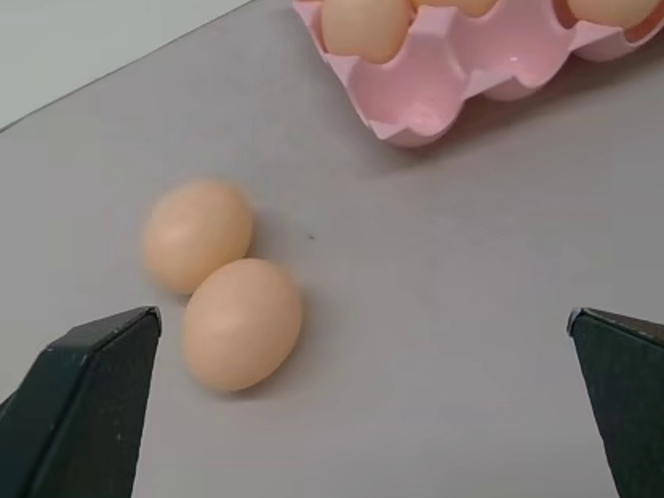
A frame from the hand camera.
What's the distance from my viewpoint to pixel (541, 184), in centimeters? 25 cm
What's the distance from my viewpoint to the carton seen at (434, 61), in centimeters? 27 cm
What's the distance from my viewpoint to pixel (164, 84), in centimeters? 33 cm
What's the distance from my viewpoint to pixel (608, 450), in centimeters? 9 cm
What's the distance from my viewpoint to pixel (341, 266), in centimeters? 24 cm
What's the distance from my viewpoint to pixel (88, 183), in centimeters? 30 cm
